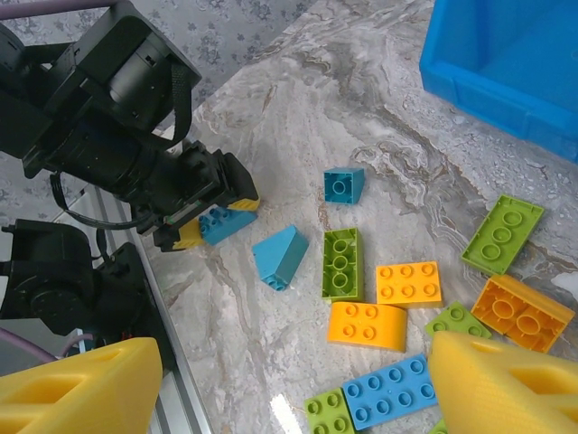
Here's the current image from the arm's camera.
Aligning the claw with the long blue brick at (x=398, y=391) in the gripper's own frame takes 74 mm to the right and 139 mm down.
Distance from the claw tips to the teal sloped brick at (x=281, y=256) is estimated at 230 mm.
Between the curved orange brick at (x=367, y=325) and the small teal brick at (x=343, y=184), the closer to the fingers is the curved orange brick.
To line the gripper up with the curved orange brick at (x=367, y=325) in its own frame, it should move 59 mm to the right and 120 mm down.
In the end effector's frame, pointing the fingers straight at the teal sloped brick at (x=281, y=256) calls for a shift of 8 mm to the left and 98 mm down.
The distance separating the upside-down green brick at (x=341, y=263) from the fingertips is 224 mm.
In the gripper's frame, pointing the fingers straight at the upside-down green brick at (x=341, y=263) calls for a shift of 45 mm to the right and 98 mm down.
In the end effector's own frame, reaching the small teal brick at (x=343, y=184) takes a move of 52 mm to the right, 46 mm down and 256 mm forward.
